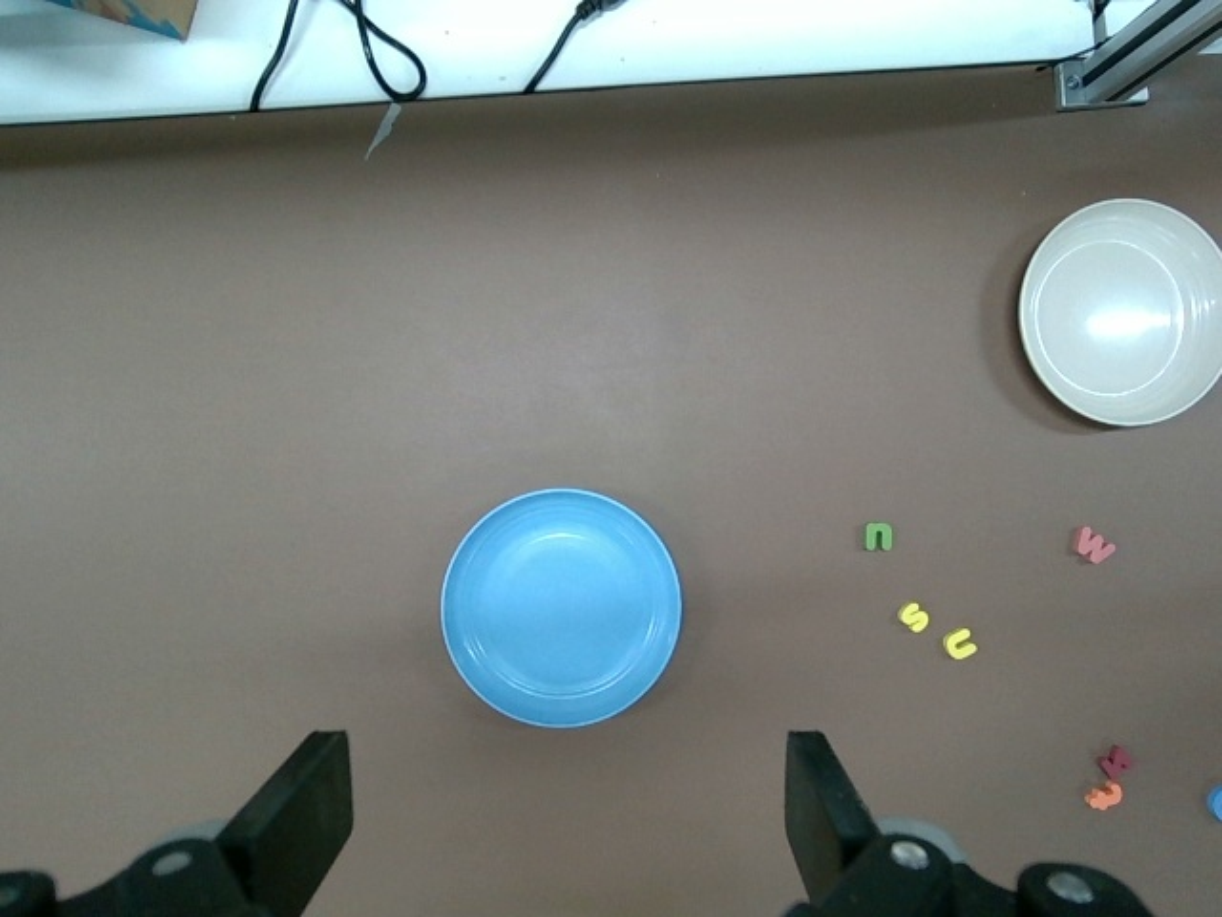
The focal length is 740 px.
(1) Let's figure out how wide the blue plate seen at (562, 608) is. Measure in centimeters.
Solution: Looks like 20.1 cm.
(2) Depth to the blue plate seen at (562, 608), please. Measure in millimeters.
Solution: It's 629 mm away.
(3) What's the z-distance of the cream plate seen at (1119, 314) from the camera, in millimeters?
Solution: About 654 mm from the camera.
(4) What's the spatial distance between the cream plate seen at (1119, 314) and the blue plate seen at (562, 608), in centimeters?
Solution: Estimated: 55.8 cm.
